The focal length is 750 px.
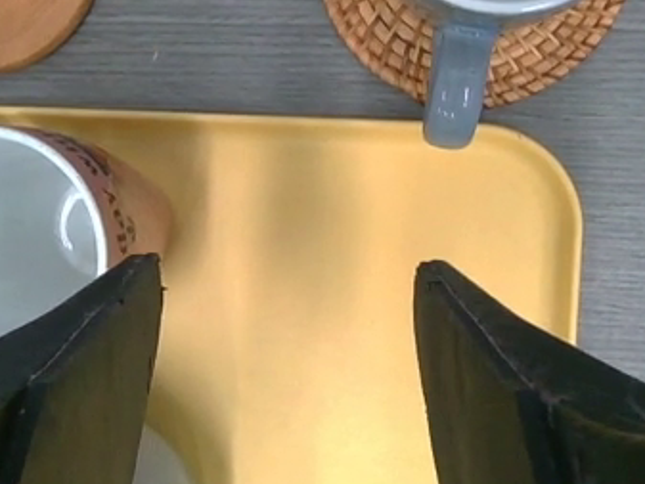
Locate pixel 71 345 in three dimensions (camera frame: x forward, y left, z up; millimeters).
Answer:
(97, 32, -13)

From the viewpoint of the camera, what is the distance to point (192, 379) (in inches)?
11.10

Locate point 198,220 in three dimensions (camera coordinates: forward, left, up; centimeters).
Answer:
(27.5, 4.6, 0.8)

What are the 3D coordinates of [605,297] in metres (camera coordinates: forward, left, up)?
(0.265, -0.098, -0.019)

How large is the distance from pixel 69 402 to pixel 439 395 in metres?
0.061

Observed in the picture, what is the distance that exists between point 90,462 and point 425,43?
7.72 inches

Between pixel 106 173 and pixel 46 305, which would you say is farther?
pixel 46 305

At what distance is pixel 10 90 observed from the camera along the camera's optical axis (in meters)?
0.281

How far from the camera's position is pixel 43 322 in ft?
0.346

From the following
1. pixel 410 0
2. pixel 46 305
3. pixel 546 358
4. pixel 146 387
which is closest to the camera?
pixel 546 358

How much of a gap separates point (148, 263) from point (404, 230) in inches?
5.56

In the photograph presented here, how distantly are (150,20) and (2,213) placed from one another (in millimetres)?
89

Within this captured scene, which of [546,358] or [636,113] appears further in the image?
[636,113]

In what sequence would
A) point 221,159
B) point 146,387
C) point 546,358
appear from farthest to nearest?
point 221,159
point 146,387
point 546,358

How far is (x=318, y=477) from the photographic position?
0.280m

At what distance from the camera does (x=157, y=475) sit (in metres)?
0.240

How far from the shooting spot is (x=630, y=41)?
0.839 ft

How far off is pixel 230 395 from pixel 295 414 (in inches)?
0.98

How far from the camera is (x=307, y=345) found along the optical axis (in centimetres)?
27.6

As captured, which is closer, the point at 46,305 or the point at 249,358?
the point at 46,305

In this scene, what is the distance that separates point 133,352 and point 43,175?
133 mm

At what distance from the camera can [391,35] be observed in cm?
25.9

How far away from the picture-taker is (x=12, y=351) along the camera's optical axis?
0.094m
